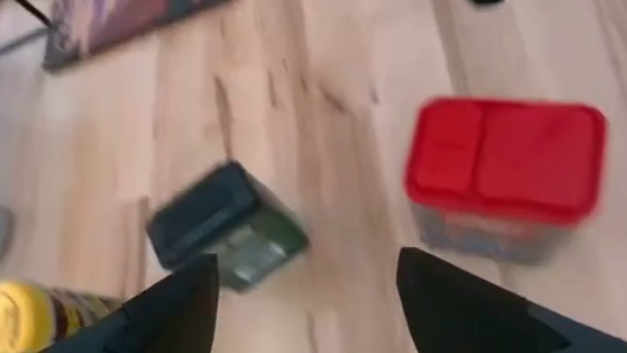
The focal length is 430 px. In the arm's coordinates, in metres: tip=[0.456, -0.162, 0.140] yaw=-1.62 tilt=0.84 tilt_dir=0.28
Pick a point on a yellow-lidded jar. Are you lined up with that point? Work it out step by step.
Yellow-lidded jar: at (24, 315)
Going straight down, the gripper lands at: (377, 336)
Offset right in the image: about -0.139 m
Offset up in the image: about 0.002 m
Image right, in the arm's axes = (cos(yaw), sin(yaw)) = (cos(-1.62), sin(-1.62)) = (-0.049, -0.999)
Image up, in the arm's axes = (-sin(yaw), cos(yaw)) = (0.999, -0.049)
Move = offset right * image right + offset up * image up = -0.139 * (-0.049, -0.999) + 0.002 * (0.999, -0.049) = (0.009, 0.139) m
Target = tip + move = (0.456, -0.162) + (0.009, 0.139) = (0.465, -0.023) m
Distance to move = sqrt(0.009^2 + 0.139^2) = 0.139 m
Lined up (within 0.02 m)? 0.139 >= 0.02, so no
